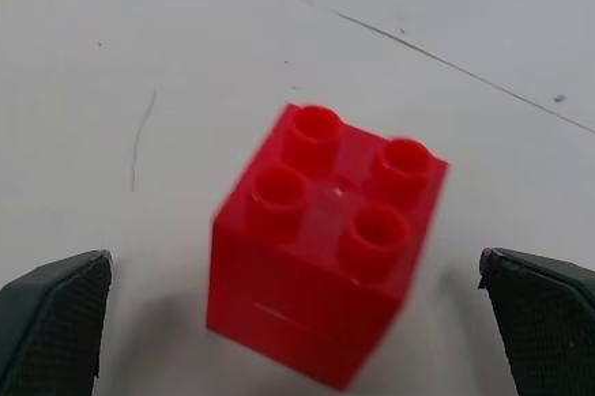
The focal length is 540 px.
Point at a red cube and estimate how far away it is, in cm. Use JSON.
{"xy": [327, 241], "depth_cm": 7.9}
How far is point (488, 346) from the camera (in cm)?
10.6
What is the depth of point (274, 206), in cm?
7.6
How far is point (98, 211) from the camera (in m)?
0.120
